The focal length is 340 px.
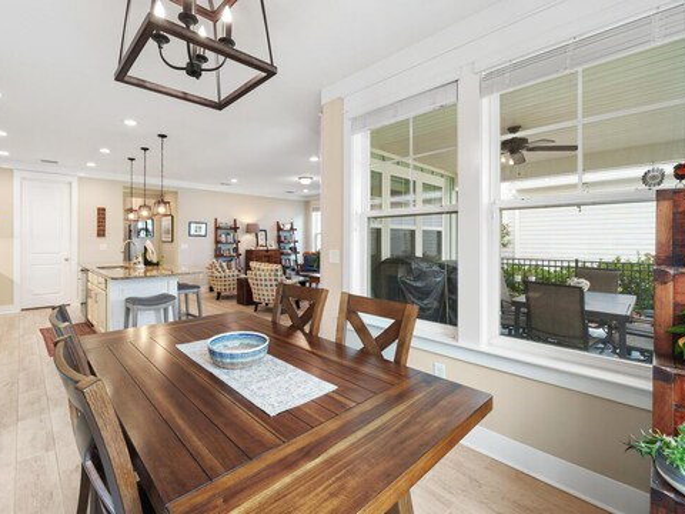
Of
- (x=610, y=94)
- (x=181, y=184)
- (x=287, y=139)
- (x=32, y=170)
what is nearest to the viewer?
(x=610, y=94)

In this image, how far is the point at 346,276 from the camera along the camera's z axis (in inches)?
111

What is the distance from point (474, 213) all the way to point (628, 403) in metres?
1.16

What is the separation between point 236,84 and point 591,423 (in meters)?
3.32

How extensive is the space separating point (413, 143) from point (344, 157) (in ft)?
1.83

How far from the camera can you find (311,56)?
2453 millimetres

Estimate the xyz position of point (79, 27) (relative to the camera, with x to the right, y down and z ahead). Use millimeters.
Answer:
(-1689, -1463, 1966)

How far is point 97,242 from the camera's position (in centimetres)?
602

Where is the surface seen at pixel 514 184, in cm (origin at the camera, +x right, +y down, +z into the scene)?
(100, -43, 214)

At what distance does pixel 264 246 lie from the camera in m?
8.81

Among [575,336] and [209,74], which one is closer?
[575,336]

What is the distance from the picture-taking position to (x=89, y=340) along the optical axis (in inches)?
59.9

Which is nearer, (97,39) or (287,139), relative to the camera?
(97,39)

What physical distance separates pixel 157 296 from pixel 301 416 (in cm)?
335

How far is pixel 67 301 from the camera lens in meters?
5.69

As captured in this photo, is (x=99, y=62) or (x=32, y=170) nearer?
(x=99, y=62)

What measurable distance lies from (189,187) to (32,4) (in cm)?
585

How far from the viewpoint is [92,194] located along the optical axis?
234 inches

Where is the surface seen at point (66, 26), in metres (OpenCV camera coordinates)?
(-1.76, -1.46, 1.95)

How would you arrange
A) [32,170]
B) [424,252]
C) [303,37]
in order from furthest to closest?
[32,170], [424,252], [303,37]

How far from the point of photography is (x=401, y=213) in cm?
263

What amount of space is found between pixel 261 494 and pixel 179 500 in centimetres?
15

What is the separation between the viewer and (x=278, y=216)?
30.5 feet
